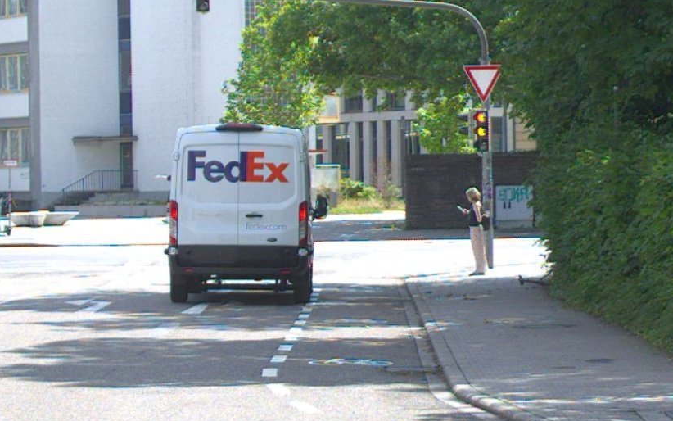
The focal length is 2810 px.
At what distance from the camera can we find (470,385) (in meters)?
22.8

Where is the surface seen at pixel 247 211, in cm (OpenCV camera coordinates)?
(-125, 2, 3950)

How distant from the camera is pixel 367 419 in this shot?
19.4 meters

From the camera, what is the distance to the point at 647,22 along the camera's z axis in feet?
97.8

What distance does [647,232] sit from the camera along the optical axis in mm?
31467

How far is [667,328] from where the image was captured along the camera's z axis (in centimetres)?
2828

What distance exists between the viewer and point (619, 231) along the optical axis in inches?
1350

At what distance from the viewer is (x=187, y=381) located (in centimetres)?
2332

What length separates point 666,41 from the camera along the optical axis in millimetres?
28929

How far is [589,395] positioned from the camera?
20.3 meters

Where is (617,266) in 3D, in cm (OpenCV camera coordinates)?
(344, 68, 3425)

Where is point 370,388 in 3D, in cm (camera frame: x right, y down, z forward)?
(27, 141, 2240)
